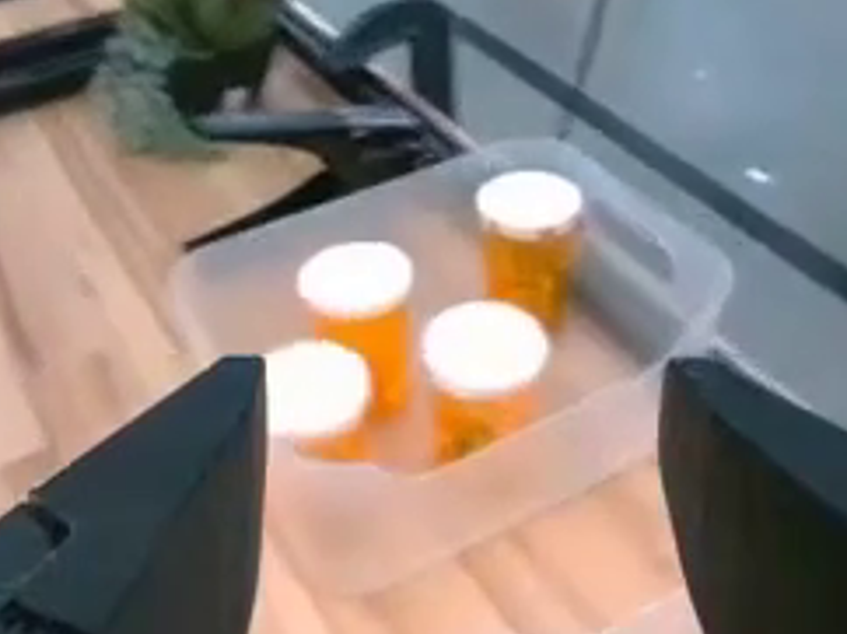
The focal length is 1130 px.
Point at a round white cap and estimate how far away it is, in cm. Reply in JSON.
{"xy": [358, 274], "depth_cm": 46.7}
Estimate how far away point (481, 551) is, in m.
0.435
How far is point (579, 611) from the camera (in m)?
0.412
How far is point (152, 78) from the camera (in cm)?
66.8
